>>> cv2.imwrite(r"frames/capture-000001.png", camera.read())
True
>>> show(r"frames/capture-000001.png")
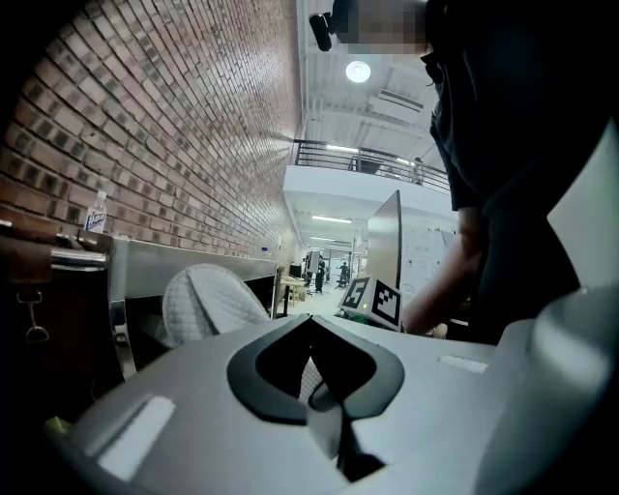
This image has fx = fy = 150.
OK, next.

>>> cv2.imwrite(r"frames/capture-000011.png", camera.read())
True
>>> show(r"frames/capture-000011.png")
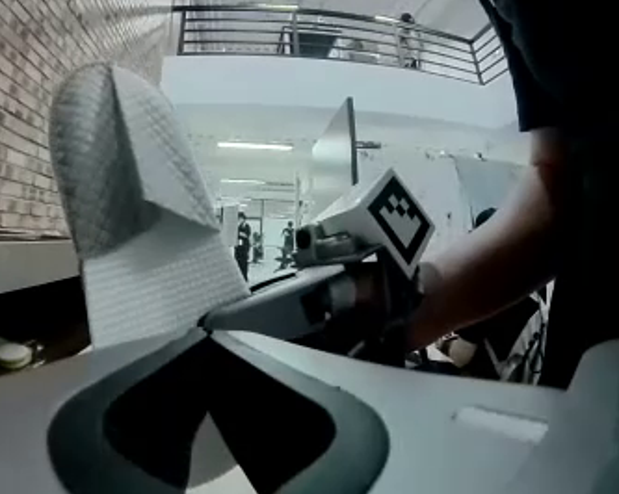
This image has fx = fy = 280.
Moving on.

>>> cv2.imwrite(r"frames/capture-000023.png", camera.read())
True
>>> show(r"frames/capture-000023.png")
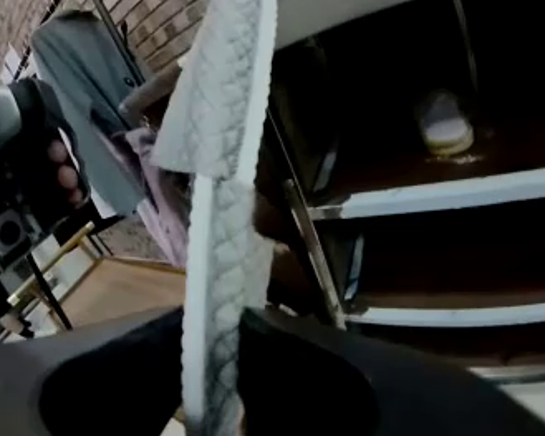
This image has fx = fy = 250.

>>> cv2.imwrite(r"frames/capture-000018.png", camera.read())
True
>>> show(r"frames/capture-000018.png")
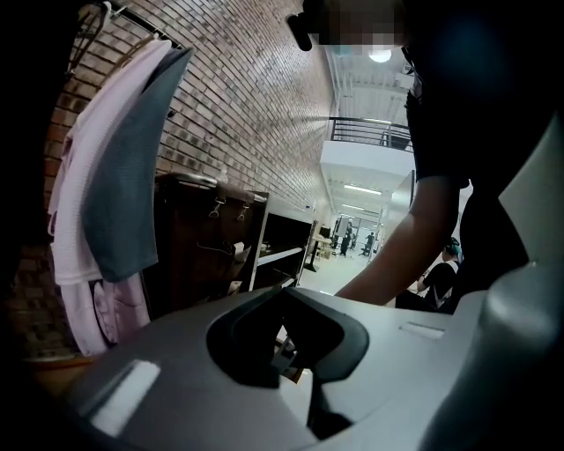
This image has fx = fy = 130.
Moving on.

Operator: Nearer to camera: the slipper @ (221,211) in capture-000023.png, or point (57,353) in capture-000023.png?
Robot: Point (57,353) in capture-000023.png
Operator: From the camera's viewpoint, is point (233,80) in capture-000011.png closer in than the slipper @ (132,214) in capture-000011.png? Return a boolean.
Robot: False
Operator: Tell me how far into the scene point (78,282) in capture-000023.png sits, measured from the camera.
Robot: Approx. 0.70m
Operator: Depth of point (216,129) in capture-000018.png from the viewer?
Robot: Approx. 0.66m
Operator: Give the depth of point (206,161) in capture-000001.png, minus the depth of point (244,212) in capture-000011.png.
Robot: -4.89m
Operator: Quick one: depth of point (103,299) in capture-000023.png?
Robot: Approx. 0.58m
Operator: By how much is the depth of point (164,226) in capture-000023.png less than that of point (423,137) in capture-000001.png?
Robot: 2.82m
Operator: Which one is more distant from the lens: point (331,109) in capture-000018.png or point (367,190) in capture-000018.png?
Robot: Point (367,190) in capture-000018.png
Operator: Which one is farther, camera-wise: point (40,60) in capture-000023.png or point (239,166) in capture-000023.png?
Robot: Point (40,60) in capture-000023.png
